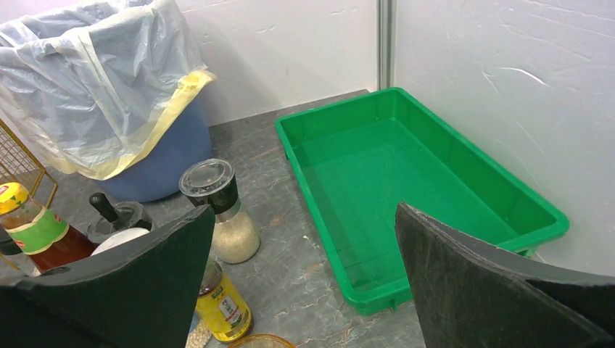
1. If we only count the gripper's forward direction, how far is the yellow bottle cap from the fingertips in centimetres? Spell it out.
Eight centimetres
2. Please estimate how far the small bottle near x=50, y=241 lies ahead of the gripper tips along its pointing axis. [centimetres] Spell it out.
Six centimetres
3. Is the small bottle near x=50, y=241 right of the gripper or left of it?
Left
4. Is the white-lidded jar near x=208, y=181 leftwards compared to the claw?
Yep
